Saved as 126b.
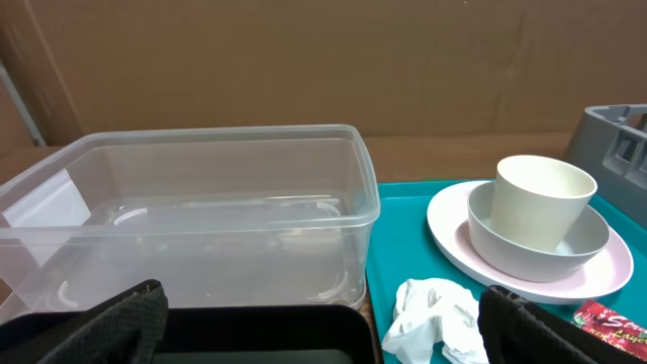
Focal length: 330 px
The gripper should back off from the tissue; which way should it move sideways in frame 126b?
left
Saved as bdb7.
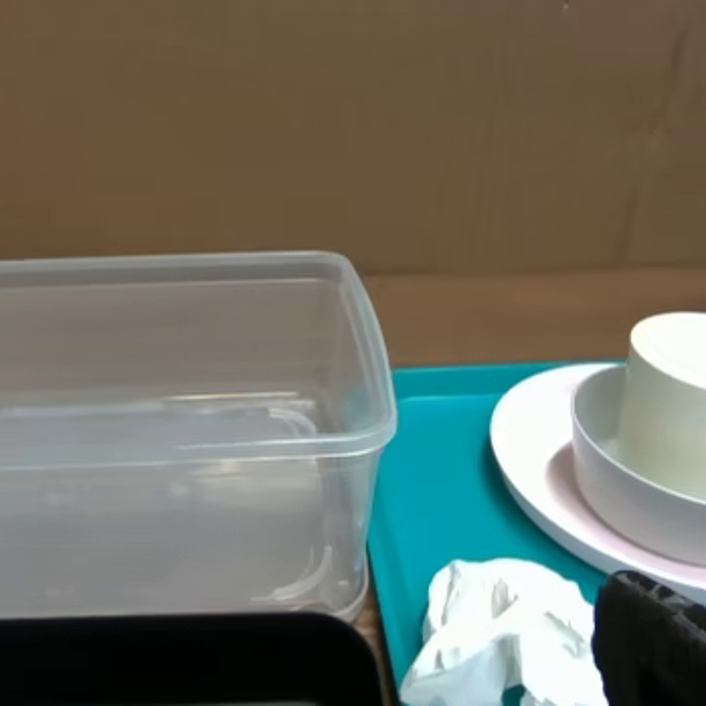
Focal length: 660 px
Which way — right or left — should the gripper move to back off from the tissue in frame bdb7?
left
